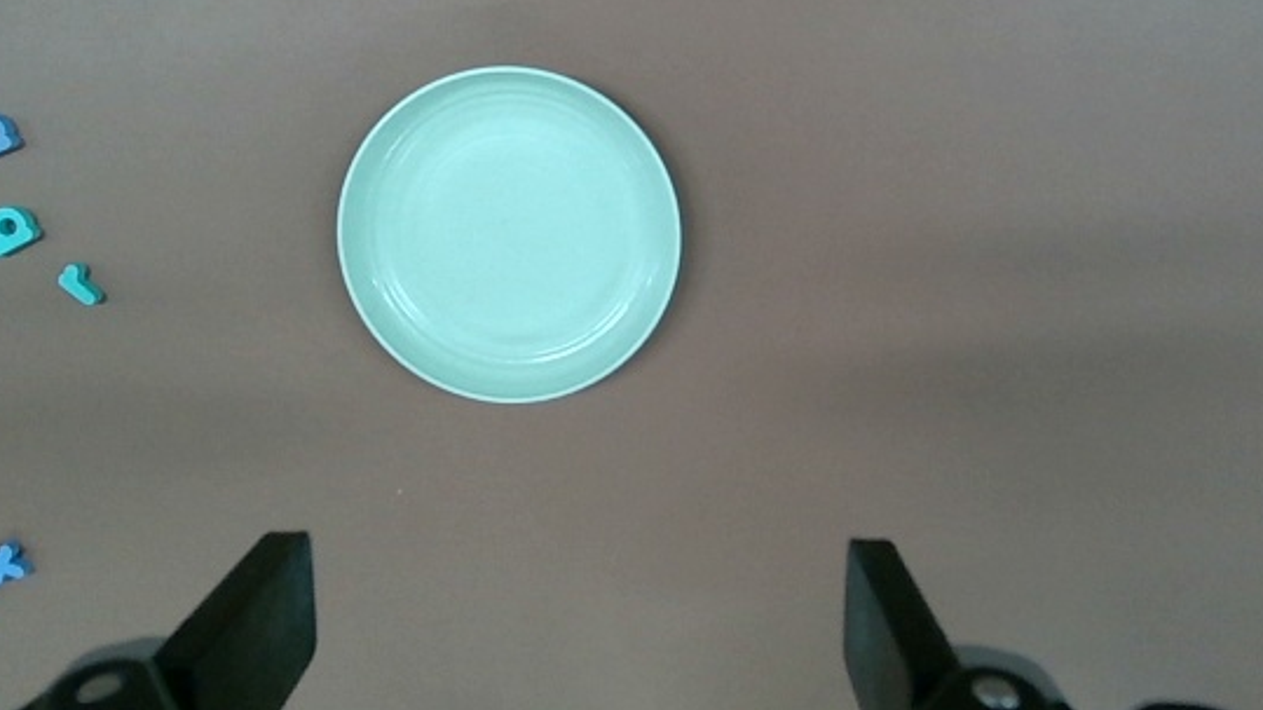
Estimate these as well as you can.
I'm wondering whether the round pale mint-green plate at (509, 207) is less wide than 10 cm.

no

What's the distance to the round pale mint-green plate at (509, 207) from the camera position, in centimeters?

54.1 cm

